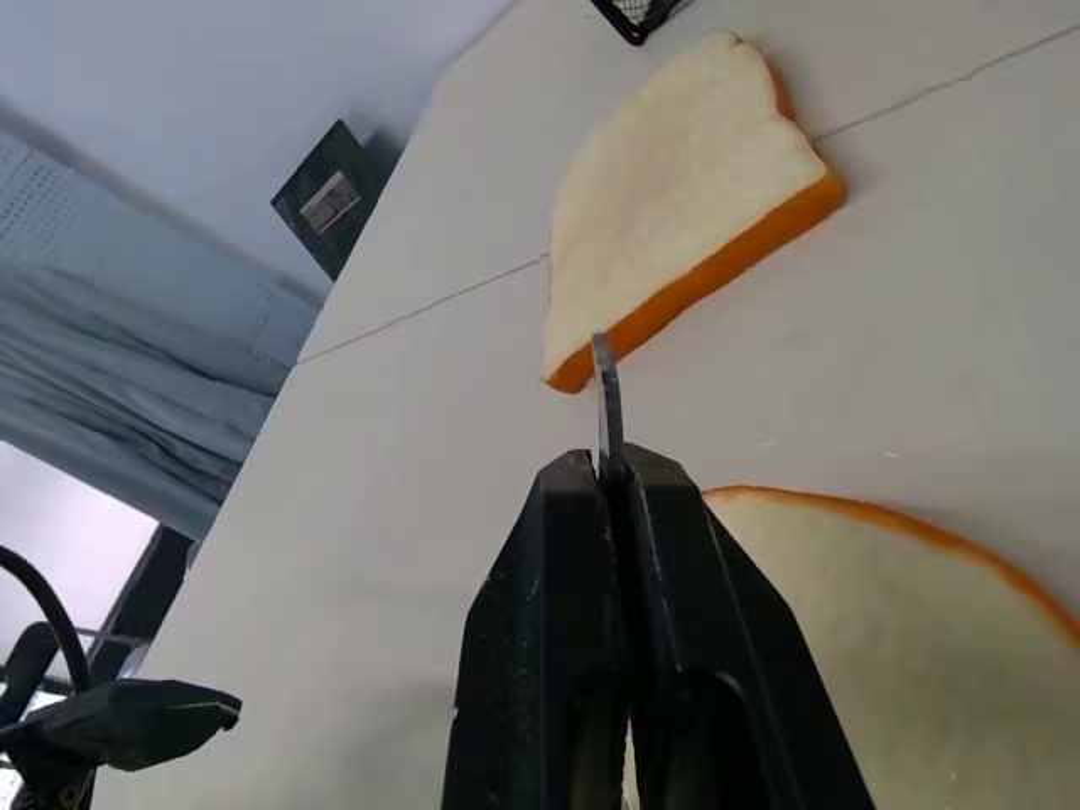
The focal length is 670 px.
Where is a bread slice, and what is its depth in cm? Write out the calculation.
Pixel: (699, 178)
Edge pixels: (550, 278), (789, 110)
Size in pixels = sqrt((789 - 550)^2 + (278 - 110)^2) = 292 px
Real size ≈ 10.3 cm
Distance = focal length * real size / size in pixels = 670 * 10.3 / 292 = 23.6 cm
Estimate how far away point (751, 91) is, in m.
0.221
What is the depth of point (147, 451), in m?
1.153
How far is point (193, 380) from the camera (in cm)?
120.0
